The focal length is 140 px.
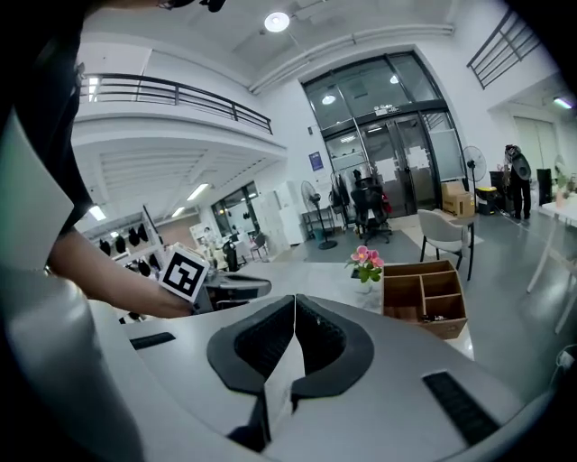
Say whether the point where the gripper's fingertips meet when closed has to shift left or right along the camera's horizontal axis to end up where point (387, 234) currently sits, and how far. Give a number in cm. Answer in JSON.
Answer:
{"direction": "right", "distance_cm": 180.4}

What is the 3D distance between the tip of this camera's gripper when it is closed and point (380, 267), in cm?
38.0

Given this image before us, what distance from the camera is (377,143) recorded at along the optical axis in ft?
9.01

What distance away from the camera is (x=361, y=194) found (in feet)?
6.66

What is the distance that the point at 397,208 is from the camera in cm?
303.2

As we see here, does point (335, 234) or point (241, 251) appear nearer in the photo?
point (335, 234)

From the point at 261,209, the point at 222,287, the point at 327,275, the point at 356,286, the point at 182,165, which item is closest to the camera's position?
the point at 222,287

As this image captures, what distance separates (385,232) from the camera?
96.43 inches

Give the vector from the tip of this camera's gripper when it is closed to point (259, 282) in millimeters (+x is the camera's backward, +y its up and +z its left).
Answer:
(-138, -45, 62)

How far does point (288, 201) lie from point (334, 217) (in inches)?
51.19

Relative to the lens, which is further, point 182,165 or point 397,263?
point 182,165

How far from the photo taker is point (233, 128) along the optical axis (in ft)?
6.28

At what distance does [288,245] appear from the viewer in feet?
12.93

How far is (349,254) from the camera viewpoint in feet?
7.35

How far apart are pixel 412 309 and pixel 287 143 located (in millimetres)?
4172

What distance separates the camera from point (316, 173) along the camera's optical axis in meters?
3.36

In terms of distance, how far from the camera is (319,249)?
111.82 inches

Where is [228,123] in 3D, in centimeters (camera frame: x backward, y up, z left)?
(-180.1, 180.7, 112.7)

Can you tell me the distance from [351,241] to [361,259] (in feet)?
8.19

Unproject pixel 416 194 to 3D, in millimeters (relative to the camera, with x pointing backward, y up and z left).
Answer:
(-2694, 911, -2995)

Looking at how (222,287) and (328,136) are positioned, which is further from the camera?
(328,136)

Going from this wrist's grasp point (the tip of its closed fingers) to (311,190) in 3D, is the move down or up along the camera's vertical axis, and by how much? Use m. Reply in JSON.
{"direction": "up", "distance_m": 0.868}

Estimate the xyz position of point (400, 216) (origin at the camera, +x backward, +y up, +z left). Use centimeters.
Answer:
(-303.6, 38.7, -272.7)

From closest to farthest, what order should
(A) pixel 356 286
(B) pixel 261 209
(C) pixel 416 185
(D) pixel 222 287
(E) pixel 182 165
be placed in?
(D) pixel 222 287, (A) pixel 356 286, (E) pixel 182 165, (C) pixel 416 185, (B) pixel 261 209

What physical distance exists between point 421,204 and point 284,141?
402.5 cm

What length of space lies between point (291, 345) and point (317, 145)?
12.482 feet

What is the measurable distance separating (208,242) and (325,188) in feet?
14.03
